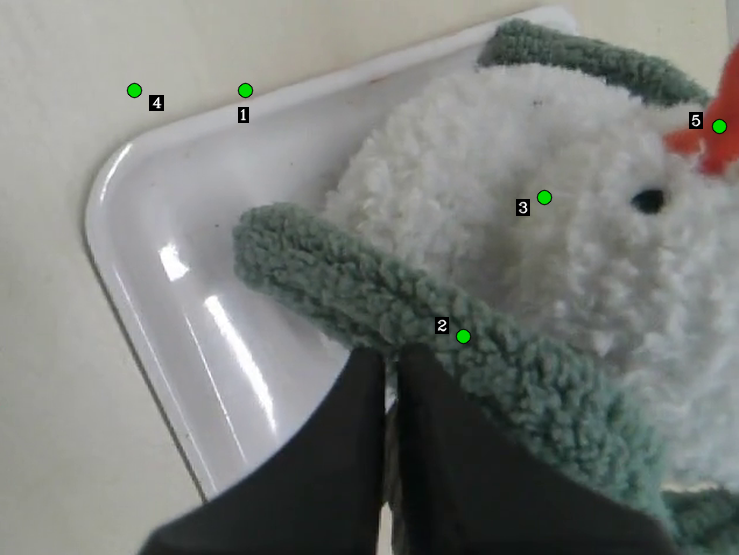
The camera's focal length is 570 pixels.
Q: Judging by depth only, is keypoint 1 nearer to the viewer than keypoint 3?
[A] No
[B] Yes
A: A
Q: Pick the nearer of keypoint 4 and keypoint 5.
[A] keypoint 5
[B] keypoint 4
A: A
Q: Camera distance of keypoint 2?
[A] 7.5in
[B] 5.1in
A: B
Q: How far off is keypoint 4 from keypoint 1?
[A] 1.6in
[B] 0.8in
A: A
